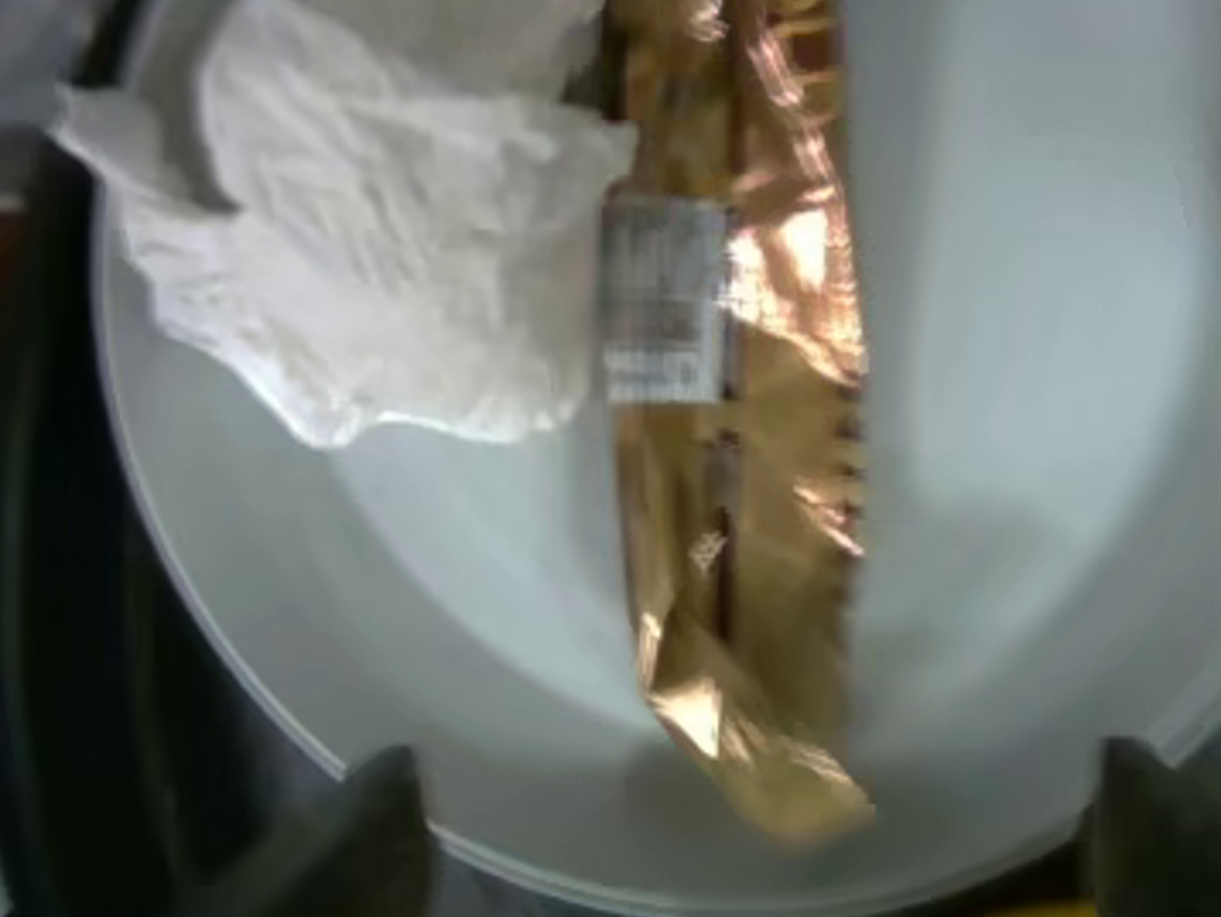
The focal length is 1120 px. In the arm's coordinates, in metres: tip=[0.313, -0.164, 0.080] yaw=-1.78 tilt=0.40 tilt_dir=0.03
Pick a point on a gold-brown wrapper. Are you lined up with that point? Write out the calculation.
Gold-brown wrapper: at (740, 463)
Spot straight below the gripper: (812, 606)
Error right in the image ~ -0.011 m
Error up in the image ~ 0.021 m
Image right, in the arm's axes = (cos(yaw), sin(yaw)) = (cos(-1.78), sin(-1.78)) = (-0.208, -0.978)
Image up, in the arm's axes = (-sin(yaw), cos(yaw)) = (0.978, -0.208)
Move = error right * image right + error up * image up = -0.011 * (-0.208, -0.978) + 0.021 * (0.978, -0.208) = (0.023, 0.006) m
New position = tip + move = (0.313, -0.164) + (0.023, 0.006) = (0.336, -0.158) m
Length of the move = sqrt(0.023**2 + 0.006**2) = 0.024 m
Lined up (within 0.02 m)? 0.024 >= 0.02, so no
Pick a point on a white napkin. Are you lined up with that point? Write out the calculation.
White napkin: at (381, 289)
Spot straight below the gripper: (812, 606)
Error right in the image ~ -0.051 m
Error up in the image ~ 0.045 m
Image right, in the arm's axes = (cos(yaw), sin(yaw)) = (cos(-1.78), sin(-1.78)) = (-0.208, -0.978)
Image up, in the arm's axes = (-sin(yaw), cos(yaw)) = (0.978, -0.208)
Move = error right * image right + error up * image up = -0.051 * (-0.208, -0.978) + 0.045 * (0.978, -0.208) = (0.055, 0.041) m
New position = tip + move = (0.313, -0.164) + (0.055, 0.041) = (0.368, -0.123) m
Length of the move = sqrt(0.055**2 + 0.041**2) = 0.069 m
Lined up (within 0.02 m)? 0.069 >= 0.02, so no
